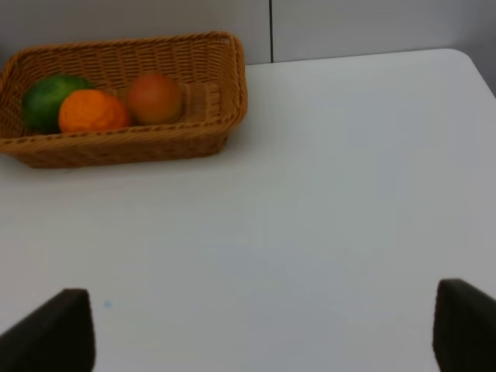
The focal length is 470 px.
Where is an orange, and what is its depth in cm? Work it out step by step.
Location: (91, 111)
Endpoints: (59, 112), (125, 108)
Size in pixels = √((125 − 59)² + (112 − 108)²) = 66 px
Real size ≈ 6.7 cm
Distance = focal length × real size / size in pixels = 470 × 6.7 / 66 = 47.7 cm
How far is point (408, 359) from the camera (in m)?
0.37
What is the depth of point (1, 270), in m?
0.45
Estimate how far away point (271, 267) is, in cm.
43.7
